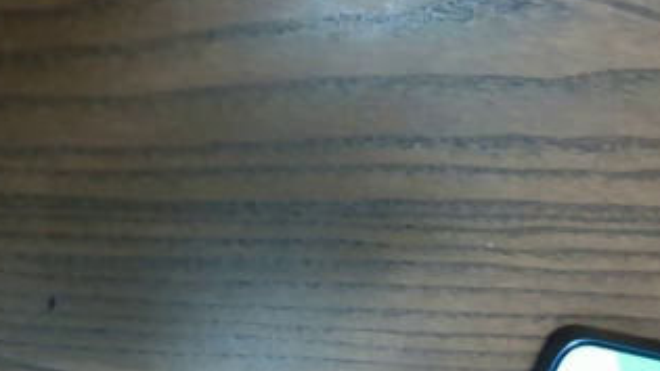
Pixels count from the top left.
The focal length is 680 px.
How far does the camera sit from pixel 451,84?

Around 0.173 metres

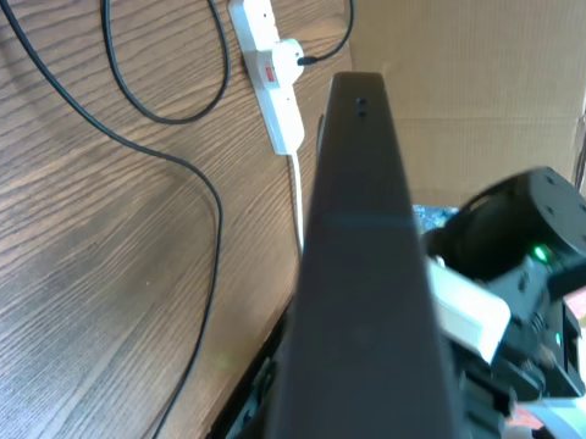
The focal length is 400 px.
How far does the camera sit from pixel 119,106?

Around 0.352 metres

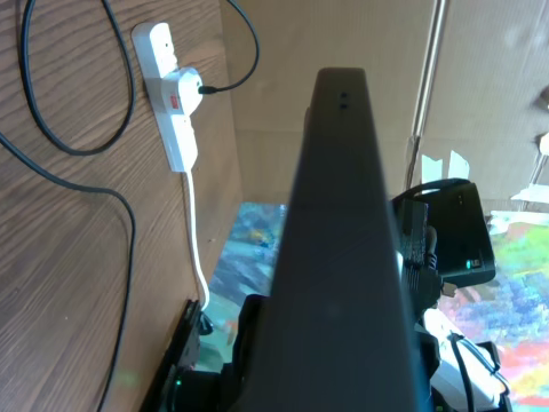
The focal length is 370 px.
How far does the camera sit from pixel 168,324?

Around 0.599 metres

